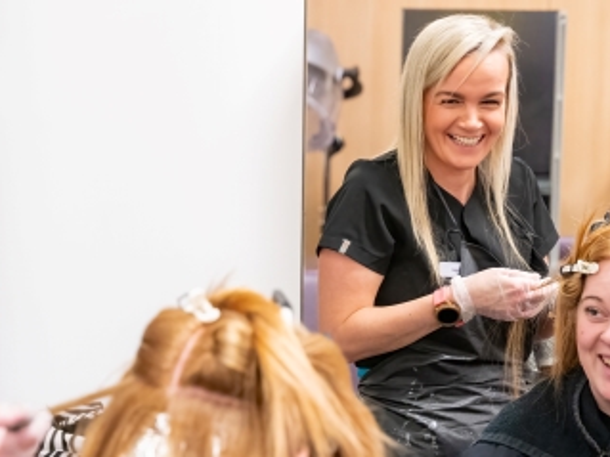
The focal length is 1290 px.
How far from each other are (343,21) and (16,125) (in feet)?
2.24

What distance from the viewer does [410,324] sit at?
236cm

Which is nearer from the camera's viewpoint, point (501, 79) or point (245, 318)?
point (245, 318)

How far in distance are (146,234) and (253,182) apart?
241mm

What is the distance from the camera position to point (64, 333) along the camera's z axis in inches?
102

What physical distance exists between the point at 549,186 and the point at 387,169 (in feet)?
0.99

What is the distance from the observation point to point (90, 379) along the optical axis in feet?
8.57

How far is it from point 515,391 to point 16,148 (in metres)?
1.08

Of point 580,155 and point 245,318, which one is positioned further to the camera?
point 580,155

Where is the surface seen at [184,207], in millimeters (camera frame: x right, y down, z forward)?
(-238, -42, 2536)

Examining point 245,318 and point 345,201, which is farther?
point 345,201

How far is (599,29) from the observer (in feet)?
7.74

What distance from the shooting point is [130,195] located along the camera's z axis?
2547 mm

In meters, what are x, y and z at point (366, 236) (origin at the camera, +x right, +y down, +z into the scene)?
(0.11, 0.01, 2.38)

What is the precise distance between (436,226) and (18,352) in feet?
2.94

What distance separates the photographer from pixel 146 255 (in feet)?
8.40

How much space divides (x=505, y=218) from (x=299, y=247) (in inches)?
15.9

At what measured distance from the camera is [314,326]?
2444 mm

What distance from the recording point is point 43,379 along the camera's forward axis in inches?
103

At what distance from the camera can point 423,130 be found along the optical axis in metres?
2.37

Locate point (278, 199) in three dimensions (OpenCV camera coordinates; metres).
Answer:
(-0.05, -0.06, 2.51)
